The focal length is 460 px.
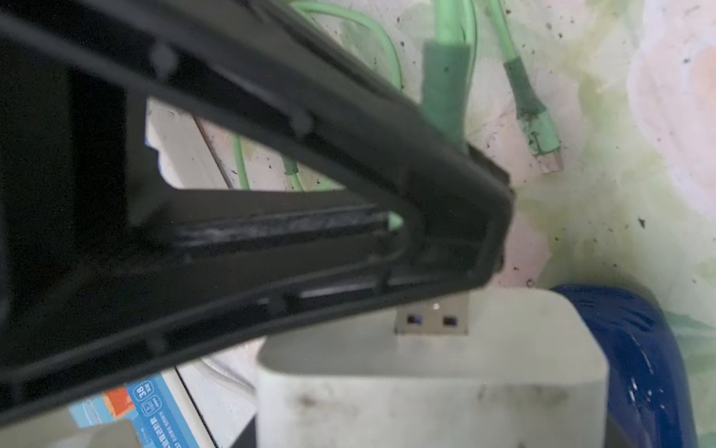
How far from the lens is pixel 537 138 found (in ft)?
0.481

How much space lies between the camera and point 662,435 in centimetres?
13.4

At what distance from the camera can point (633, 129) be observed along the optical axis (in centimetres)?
12.9

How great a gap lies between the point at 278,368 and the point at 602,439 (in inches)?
1.96

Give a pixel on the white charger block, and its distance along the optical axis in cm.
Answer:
[432,438], 6.9 cm

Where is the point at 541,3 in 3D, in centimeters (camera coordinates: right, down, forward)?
(5.8, -6.6, 13.3)

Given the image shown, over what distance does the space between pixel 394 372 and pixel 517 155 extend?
4.44 inches

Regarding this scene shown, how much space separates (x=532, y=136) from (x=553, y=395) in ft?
0.334

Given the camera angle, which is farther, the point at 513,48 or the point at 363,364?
the point at 513,48

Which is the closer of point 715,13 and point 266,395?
point 266,395

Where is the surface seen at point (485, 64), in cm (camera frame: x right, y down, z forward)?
(4.6, -5.3, 15.5)

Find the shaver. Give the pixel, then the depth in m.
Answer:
[638, 373], 0.132 m

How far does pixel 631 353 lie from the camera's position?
0.131 m

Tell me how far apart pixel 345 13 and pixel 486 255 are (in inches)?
6.00

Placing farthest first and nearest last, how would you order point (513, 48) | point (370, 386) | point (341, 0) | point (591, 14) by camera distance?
point (341, 0), point (513, 48), point (591, 14), point (370, 386)

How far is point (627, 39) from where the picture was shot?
12.1cm

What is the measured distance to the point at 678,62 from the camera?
114 millimetres

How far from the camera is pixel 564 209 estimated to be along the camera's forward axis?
0.156 metres

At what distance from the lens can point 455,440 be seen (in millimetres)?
69
